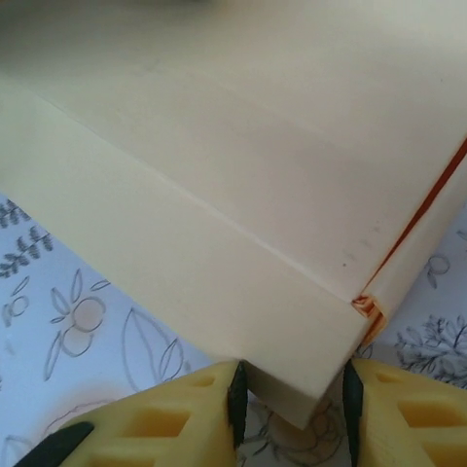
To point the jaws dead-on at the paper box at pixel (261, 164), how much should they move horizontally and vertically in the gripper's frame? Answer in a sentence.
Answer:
Go 0.8 cm to the left and 4.9 cm up.
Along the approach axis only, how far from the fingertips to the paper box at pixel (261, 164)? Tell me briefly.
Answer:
Roughly 1.6 cm ahead of the tips.
